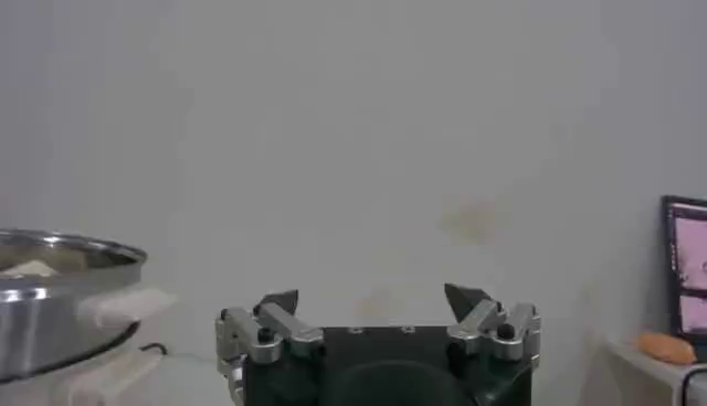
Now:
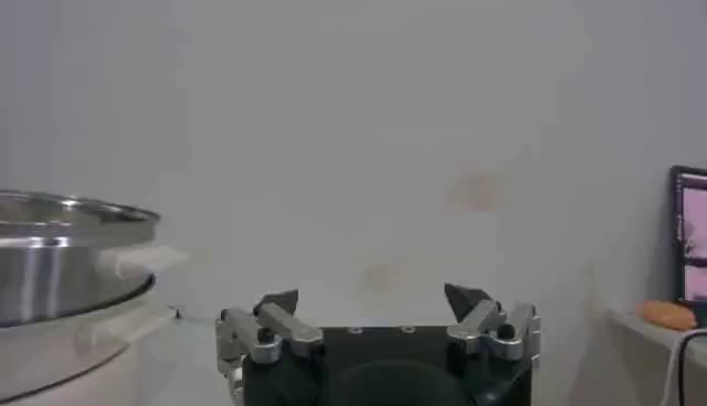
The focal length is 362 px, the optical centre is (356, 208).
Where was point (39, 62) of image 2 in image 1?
[28, 91]
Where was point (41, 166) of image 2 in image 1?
[26, 195]
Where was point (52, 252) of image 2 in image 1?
[29, 305]
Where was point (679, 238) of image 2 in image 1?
[674, 268]
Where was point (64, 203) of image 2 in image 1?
[46, 240]
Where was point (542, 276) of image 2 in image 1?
[538, 307]
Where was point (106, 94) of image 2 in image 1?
[96, 123]
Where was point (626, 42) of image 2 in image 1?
[613, 75]
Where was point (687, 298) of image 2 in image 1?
[685, 330]
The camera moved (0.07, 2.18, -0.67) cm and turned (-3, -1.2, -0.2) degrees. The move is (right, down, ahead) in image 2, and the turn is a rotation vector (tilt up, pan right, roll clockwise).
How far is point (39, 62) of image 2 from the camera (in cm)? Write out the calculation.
Match in image 1: (28, 91)
Lens distortion: small
Corrected for the turn = (28, 91) rotated by (3, 1.2, 0.2) degrees = (36, 71)
Shift in y = 71 − 62 = 9 px, too small to triangulate
Depth by eye ≈ 70.8 cm
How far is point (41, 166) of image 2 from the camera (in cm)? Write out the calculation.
Match in image 1: (26, 195)
Lens distortion: small
Corrected for the turn = (26, 195) rotated by (3, 1.2, 0.2) degrees = (39, 175)
Shift in y = 175 − 166 = 9 px, too small to triangulate
Depth by eye ≈ 71.2 cm
